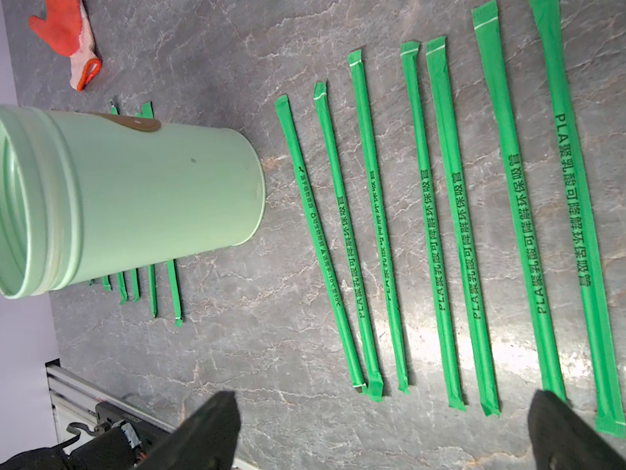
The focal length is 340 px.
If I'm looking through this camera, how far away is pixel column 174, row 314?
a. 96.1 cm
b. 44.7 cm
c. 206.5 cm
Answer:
b
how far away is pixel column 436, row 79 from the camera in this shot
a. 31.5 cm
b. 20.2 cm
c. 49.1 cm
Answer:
b
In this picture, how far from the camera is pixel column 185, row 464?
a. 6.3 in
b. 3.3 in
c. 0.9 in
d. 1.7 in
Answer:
b
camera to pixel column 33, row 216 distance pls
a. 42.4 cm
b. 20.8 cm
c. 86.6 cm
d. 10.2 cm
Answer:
b
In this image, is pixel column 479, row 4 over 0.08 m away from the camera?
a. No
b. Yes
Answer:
b
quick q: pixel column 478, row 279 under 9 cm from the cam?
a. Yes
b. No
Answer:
b
